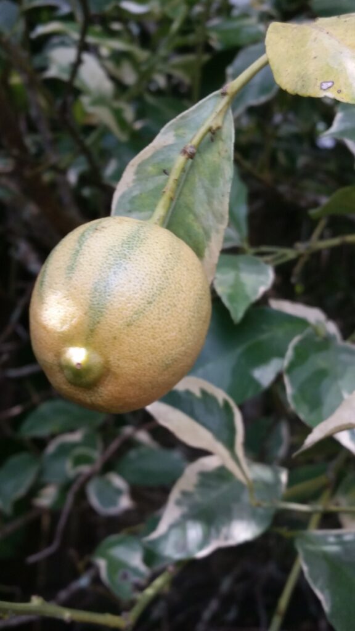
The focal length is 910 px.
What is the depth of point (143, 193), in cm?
31.5
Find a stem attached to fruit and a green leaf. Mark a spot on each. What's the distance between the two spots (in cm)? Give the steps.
Stem attached to fruit: at (199, 136), depth ≈ 30.2 cm
Green leaf: at (193, 185), depth ≈ 31.0 cm
Offset across the image ≈ 1.5 cm
Depth offset = 31.0 - 30.2 = 0.8 cm
Distance = sqrt(offset across the image^2 + depth offset^2) = sqrt(1.5^2 + 0.8^2) = 1.7 cm
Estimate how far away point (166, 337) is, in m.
0.269
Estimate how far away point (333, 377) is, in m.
0.365
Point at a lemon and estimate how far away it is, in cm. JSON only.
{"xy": [119, 313], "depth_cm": 26.5}
